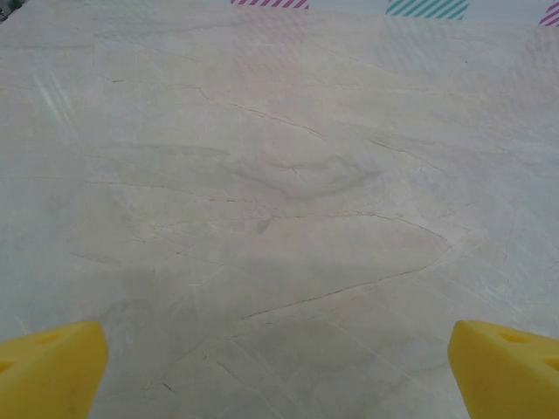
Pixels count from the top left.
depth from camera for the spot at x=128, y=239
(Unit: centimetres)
18.0 cm

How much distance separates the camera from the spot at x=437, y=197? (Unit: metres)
0.207 m

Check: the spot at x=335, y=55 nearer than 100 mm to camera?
No

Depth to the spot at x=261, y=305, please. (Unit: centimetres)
16.1 cm

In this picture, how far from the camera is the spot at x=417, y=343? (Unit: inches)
6.0 in

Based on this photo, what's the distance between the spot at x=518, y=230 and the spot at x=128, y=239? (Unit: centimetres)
21.7 cm

